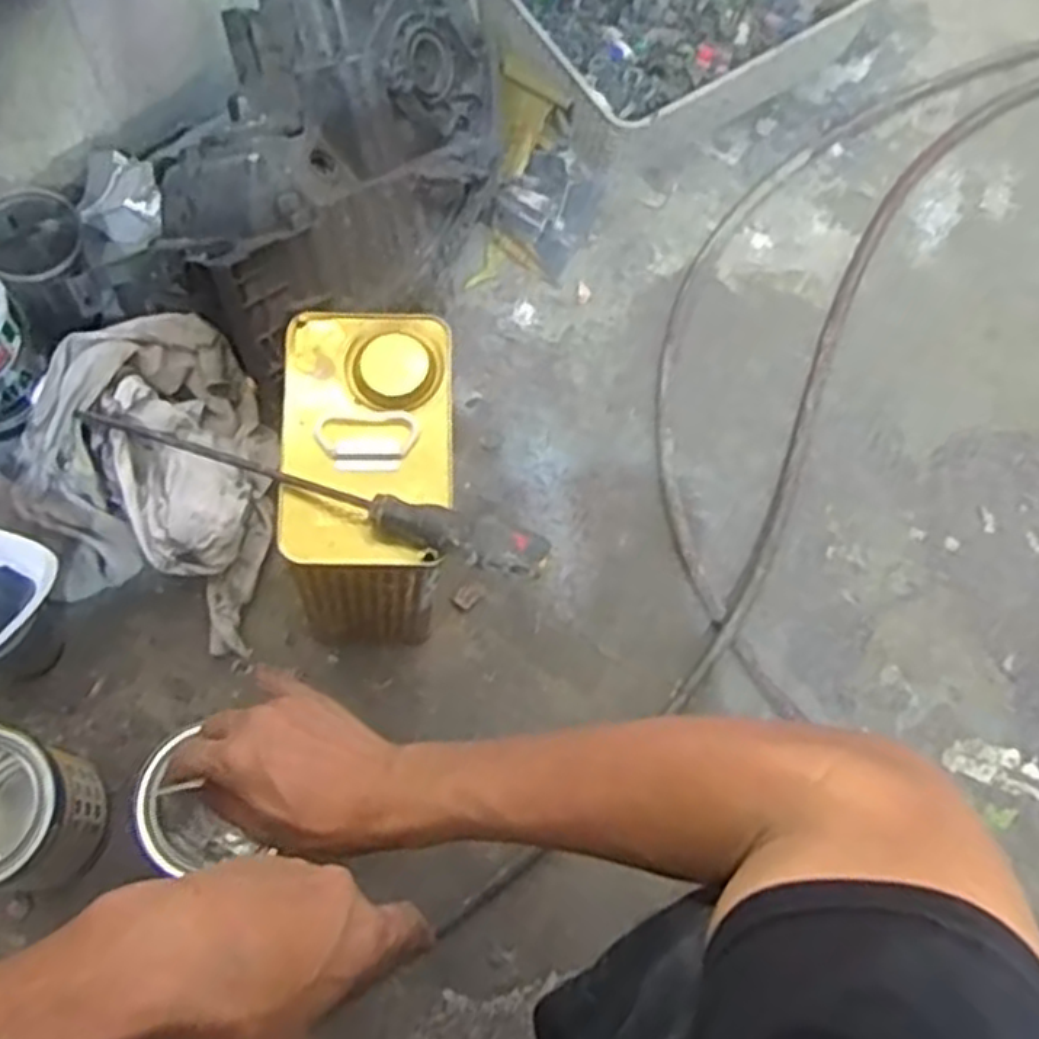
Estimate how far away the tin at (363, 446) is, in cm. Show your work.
Edge pixels: (369, 313), (361, 643)
Real span across the view: about 24.4 cm
Span in the image = sqrt((369 - 361)^2 + (643 - 313)^2) = 330 px
Focal length: about 950 px
Distance from the camera = focal length * real span / span in the image = 950 * 24.4 / 330 = 70.2 cm
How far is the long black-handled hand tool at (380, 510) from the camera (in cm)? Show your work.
Edge pixels: (82, 417), (547, 543)
Real span across the view: about 28.6 cm
Span in the image = sqrt((547 - 82)^2 + (543 - 417)^2) = 482 px
Distance from the camera = focal length * real span / span in the image = 950 * 28.6 / 482 = 56.4 cm
